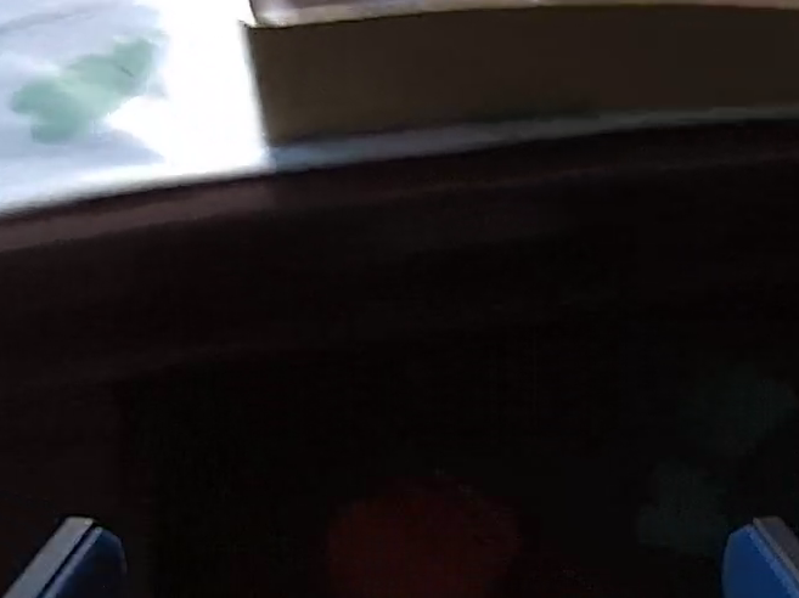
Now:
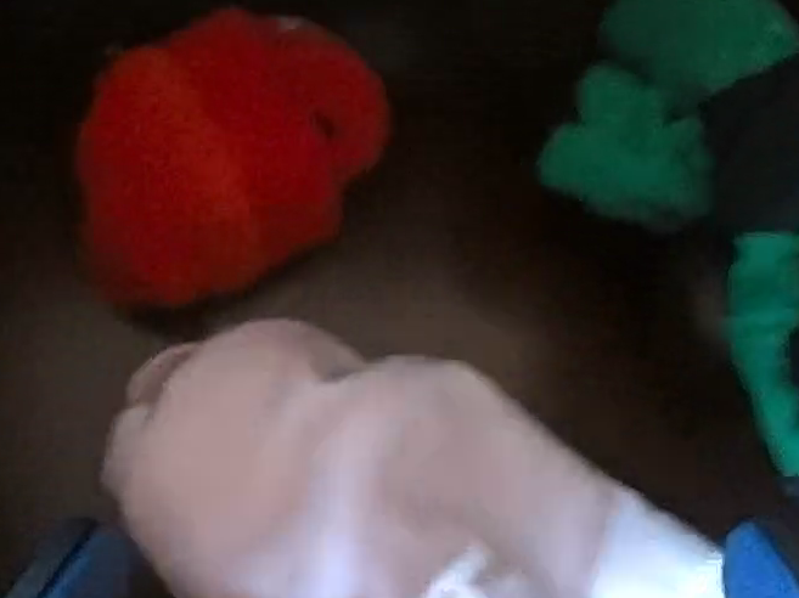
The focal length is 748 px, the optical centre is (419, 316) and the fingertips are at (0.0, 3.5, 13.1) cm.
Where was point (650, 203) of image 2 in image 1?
[706, 540]
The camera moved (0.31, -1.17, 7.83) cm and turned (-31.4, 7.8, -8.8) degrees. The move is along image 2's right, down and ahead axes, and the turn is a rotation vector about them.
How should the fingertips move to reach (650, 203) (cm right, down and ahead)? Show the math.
Match in image 1: (706, 540)
Lens distortion: too large to triangulate
Estimated depth ≈ 18.3 cm
Right of the camera ≈ 5.9 cm
Down from the camera ≈ -2.9 cm
Offset = (right, down, depth) − fingertips = (5.9, -2.9, 18.3) − (0.0, 3.5, 13.1) = (5.9, -6.4, 5.2) cm
Between the fingers? no
